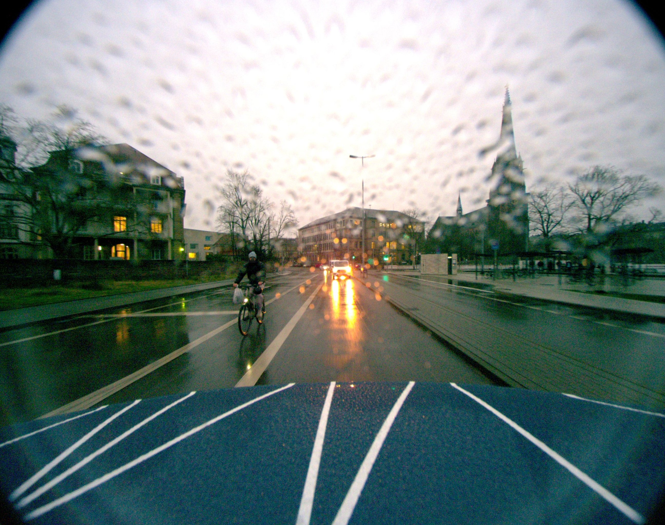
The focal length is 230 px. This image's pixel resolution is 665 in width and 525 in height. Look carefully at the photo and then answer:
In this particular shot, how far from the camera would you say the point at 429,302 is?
9.42 m

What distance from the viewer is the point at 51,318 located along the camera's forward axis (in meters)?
7.89

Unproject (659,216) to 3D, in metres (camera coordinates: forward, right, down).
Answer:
(42.01, 58.55, -8.67)

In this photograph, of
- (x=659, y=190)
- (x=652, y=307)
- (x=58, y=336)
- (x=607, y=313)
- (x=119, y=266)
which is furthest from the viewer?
(x=659, y=190)

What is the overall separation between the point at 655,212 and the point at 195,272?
7882 cm

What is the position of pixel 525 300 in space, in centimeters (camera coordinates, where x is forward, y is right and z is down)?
(1042, 857, 159)

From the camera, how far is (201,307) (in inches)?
400

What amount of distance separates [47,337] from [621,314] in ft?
53.5

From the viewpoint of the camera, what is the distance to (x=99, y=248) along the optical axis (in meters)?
35.1

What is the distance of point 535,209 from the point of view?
58.5 metres

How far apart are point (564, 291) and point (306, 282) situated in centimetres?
1822

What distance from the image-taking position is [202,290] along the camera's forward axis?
16.1 m

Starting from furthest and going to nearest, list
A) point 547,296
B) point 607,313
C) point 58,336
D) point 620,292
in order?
point 620,292 → point 547,296 → point 607,313 → point 58,336

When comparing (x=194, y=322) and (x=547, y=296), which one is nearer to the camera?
(x=194, y=322)

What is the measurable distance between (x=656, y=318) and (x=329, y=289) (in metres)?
11.8

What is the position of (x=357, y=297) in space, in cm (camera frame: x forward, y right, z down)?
(1113, 111, 155)

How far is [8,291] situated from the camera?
11.4 m

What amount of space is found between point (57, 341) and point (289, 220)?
48025 mm

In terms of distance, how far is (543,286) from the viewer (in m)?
16.7

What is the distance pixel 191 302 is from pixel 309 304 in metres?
6.25

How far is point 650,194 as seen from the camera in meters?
40.6

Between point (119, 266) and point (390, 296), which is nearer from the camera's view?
point (390, 296)

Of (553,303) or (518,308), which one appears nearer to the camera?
(518,308)
